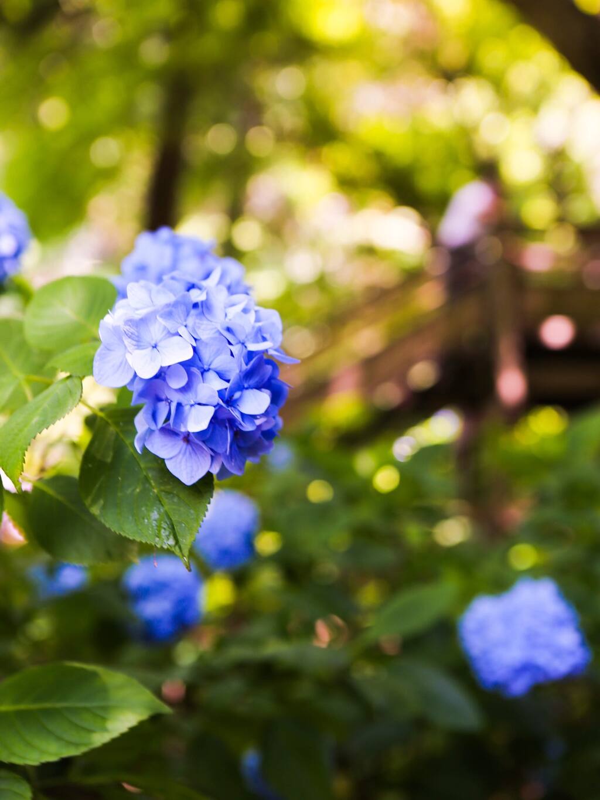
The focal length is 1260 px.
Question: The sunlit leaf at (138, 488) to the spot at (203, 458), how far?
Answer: 4.6 centimeters

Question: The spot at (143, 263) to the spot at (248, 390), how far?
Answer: 20.5 centimeters

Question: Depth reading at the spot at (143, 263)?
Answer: 94.0 centimeters

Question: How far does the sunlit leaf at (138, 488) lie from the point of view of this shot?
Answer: 77.8 centimeters

